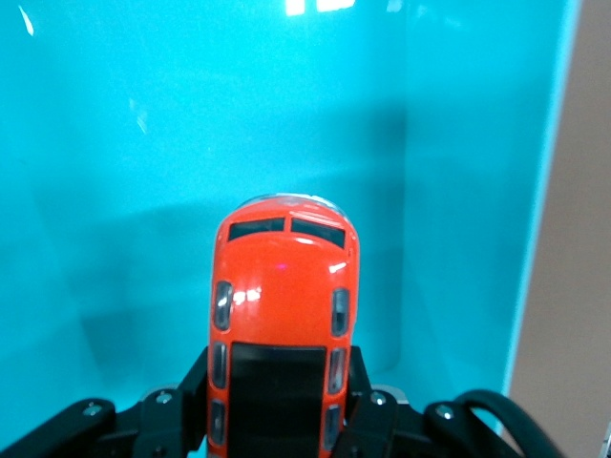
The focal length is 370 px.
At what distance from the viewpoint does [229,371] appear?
0.357ft

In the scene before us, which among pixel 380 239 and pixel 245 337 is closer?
pixel 245 337

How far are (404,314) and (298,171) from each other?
12.9 cm

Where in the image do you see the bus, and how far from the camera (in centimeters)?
(282, 324), 10.9 centimeters

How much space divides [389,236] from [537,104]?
0.425 ft

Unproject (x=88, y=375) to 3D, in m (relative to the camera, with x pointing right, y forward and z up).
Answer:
(-0.139, 0.232, -0.092)

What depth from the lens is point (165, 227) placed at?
0.214 meters

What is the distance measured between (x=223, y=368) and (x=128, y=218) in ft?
0.434

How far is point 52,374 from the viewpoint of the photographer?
225 mm

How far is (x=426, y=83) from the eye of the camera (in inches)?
7.85

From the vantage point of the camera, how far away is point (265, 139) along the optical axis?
0.214 metres

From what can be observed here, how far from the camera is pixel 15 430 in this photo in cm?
23.1

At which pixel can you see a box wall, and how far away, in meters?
[458,191], 0.188 meters

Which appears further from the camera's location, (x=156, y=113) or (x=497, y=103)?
(x=156, y=113)

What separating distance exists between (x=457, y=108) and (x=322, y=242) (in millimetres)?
116

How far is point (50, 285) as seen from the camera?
0.682 feet

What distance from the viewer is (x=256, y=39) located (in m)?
0.195

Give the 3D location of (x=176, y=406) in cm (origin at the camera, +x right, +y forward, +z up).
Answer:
(-4.0, 11.0, -5.3)

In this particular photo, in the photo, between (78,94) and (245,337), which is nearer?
(245,337)
